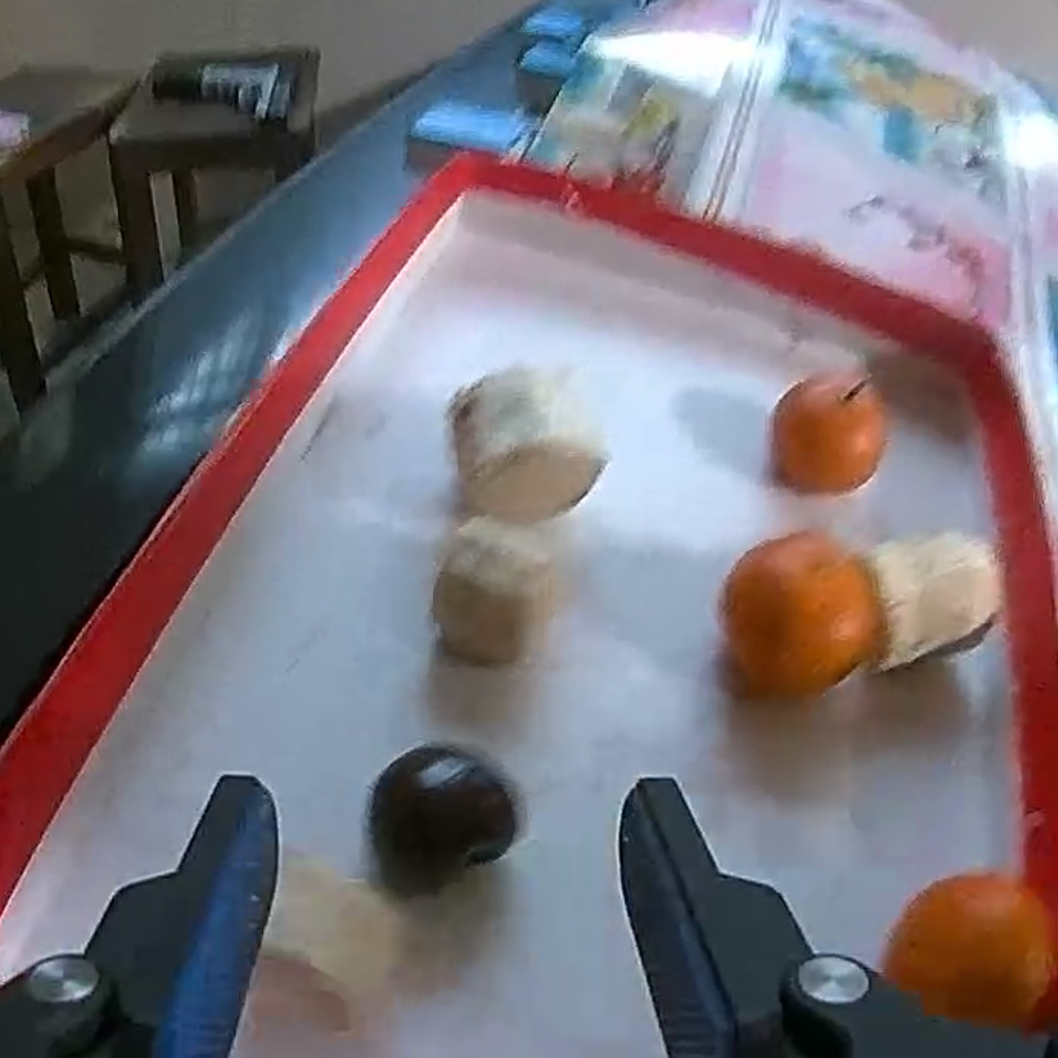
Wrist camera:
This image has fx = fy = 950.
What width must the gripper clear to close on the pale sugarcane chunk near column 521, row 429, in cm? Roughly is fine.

3cm

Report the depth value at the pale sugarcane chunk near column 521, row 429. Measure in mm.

211mm

